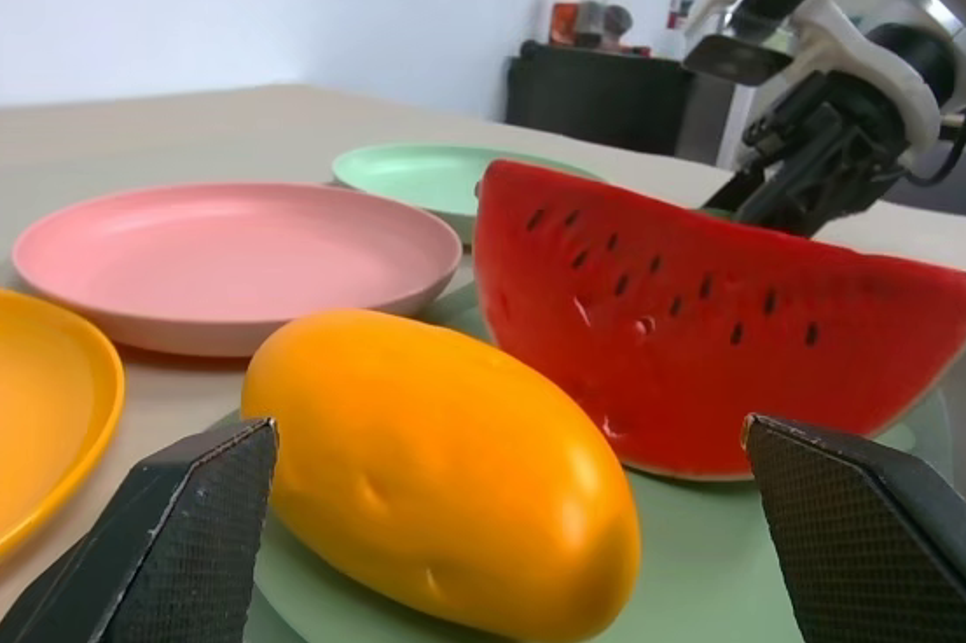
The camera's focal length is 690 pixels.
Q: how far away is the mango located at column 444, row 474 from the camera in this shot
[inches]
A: 4.9in.
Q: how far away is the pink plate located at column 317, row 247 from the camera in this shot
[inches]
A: 14.4in.
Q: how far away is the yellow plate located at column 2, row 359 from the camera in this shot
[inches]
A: 9.2in.
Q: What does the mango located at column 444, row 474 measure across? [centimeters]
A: 5.8cm.
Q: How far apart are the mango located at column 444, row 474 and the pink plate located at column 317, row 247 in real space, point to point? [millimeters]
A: 266mm.
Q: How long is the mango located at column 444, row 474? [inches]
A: 3.7in.
